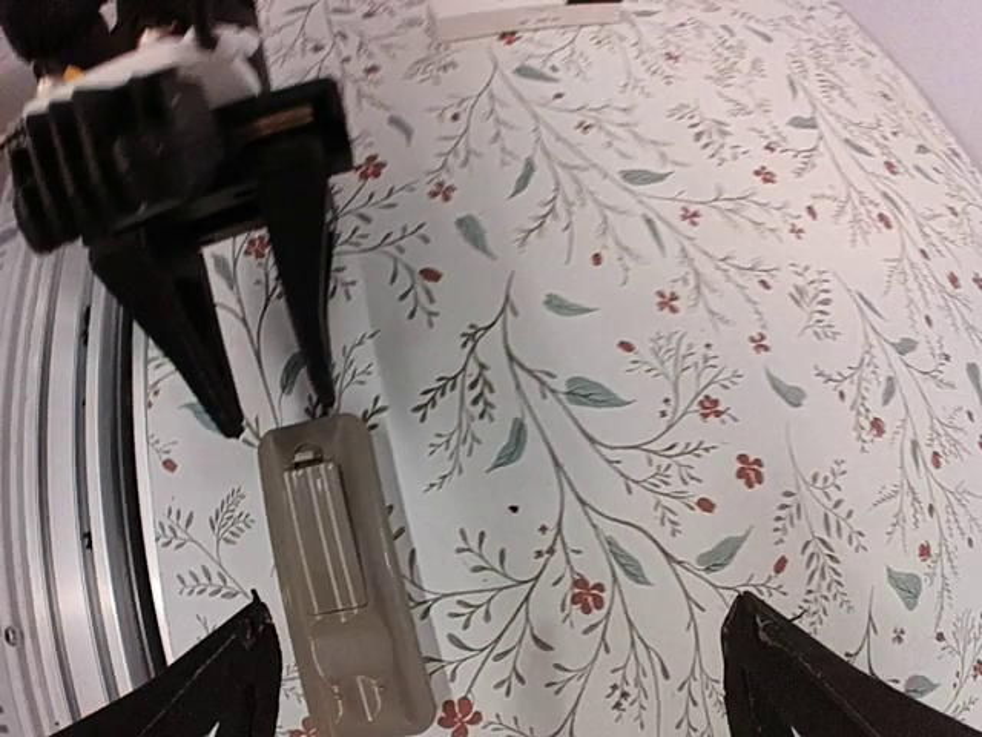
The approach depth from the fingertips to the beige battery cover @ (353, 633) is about 5.0 centimeters.
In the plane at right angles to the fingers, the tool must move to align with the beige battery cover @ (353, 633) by 5.2 centimeters to the left and 7.3 centimeters down.
